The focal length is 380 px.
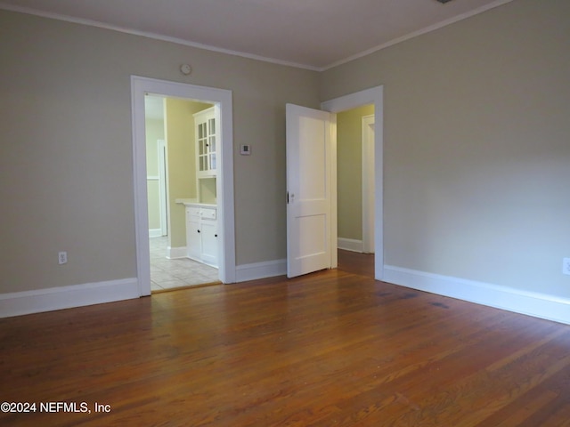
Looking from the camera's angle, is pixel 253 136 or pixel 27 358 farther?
pixel 253 136

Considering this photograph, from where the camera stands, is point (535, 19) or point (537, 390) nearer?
point (537, 390)

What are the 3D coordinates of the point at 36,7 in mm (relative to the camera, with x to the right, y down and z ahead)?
(-2034, -1685, 3133)

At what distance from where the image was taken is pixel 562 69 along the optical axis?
280 cm

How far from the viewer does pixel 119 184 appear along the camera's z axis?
3623 millimetres

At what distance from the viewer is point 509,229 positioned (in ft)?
10.3

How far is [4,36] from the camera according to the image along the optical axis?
10.2ft

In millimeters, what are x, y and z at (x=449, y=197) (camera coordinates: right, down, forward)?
(1525, -153, 3559)

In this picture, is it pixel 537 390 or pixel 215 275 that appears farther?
pixel 215 275

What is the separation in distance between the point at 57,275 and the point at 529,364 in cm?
361

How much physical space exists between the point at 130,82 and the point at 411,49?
9.02 feet

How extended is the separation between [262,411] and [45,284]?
8.25 ft

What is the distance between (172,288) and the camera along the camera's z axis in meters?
4.05

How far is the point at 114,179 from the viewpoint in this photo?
3.59m

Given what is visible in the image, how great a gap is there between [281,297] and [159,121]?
6.55 metres

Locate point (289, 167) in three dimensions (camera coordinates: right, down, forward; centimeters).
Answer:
(5, -51, 429)

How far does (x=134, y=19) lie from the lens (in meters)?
3.36

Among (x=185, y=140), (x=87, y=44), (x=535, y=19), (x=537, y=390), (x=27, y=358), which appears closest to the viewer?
(x=537, y=390)

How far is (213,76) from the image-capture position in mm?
4109

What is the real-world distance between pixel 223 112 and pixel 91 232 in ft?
5.95

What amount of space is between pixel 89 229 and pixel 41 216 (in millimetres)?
388

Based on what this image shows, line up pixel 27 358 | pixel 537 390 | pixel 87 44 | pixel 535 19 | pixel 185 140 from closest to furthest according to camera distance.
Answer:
pixel 537 390 < pixel 27 358 < pixel 535 19 < pixel 87 44 < pixel 185 140

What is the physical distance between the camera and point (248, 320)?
119 inches
